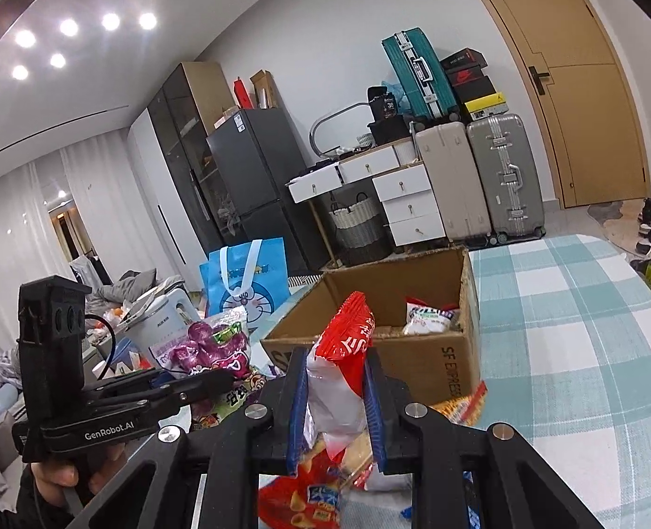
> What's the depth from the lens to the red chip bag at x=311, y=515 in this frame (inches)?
About 5.7 inches.
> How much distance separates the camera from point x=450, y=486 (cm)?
4.3 centimetres, roughly.
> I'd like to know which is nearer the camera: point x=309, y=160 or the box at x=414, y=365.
It looks like the box at x=414, y=365 is nearer.
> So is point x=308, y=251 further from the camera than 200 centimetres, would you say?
yes
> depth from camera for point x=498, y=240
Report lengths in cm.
Looks like 194.6 centimetres.
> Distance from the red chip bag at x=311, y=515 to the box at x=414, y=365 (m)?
Best guess: 0.141 metres.
